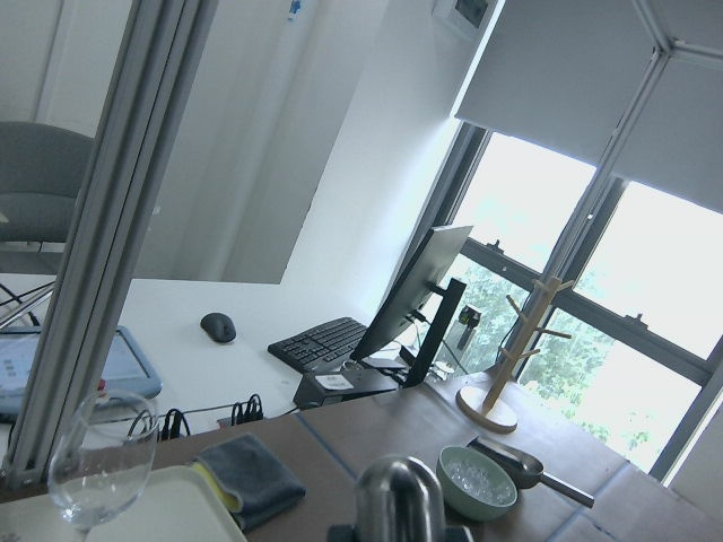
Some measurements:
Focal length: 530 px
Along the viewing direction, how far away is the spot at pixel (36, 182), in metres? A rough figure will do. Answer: 1.96 metres
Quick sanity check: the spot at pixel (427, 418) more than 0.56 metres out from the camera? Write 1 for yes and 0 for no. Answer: 1
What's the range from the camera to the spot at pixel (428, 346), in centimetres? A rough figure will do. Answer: 129 centimetres
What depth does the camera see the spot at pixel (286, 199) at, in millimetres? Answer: 2534 millimetres
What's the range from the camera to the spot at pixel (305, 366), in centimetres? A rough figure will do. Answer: 126 centimetres
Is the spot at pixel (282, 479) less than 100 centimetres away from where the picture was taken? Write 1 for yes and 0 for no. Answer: 1
